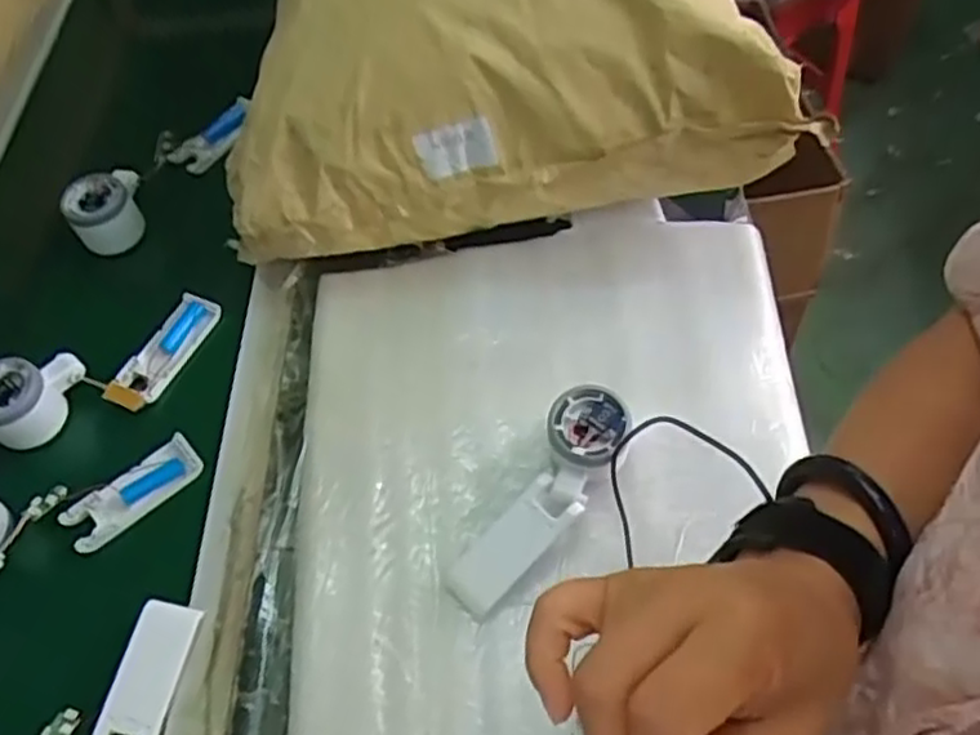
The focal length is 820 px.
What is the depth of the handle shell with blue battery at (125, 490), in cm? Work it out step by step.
Edges: (72, 547), (200, 457)
Real span: about 11.9 cm
Span in pixels = sqrt((200 - 72)^2 + (547 - 457)^2) = 156 px
Depth = focal length * real span / span in pixels = 820 * 11.9 / 156 = 62.6 cm
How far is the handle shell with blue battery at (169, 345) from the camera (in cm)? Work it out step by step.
Edges: (209, 300), (120, 406)
Real span: about 11.8 cm
Span in pixels = sqrt((209 - 120)^2 + (406 - 300)^2) = 138 px
Depth = focal length * real span / span in pixels = 820 * 11.8 / 138 = 70.1 cm
